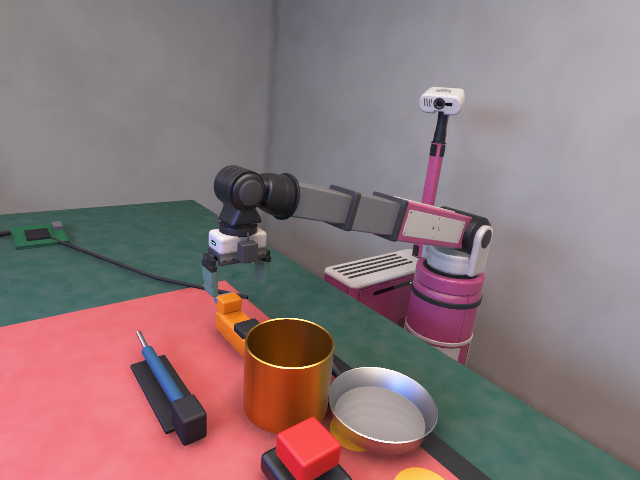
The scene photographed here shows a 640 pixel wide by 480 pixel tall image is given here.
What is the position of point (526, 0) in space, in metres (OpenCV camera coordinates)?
(0.857, -0.994, 1.721)

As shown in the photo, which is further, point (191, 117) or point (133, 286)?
point (191, 117)

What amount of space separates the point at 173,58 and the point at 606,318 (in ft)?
9.308

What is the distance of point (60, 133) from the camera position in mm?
2508

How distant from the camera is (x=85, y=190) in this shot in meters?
2.688

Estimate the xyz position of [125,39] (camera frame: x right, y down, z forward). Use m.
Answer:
(-1.203, -1.240, 2.565)

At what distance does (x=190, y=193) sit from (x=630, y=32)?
2690 millimetres

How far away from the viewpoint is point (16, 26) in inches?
88.02

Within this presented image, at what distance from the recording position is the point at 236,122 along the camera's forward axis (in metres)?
3.184

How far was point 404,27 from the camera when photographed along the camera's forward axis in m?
2.214

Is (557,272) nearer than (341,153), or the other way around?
(557,272)

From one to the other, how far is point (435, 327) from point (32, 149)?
249.0 centimetres

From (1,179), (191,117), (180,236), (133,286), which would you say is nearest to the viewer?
(133,286)

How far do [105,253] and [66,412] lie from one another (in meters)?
0.660

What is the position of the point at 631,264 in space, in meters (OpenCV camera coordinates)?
(1.169, 0.092, 1.556)

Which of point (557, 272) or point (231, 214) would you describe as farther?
point (557, 272)

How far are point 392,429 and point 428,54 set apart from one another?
1987 mm

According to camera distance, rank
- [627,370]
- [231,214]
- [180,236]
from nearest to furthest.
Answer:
[231,214] < [180,236] < [627,370]

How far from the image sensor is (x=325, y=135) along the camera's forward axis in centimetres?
284.1

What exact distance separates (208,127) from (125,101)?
58.4cm

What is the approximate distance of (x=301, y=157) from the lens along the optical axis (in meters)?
3.091

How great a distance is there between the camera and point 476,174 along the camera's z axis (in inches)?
78.79

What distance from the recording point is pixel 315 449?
49.7cm
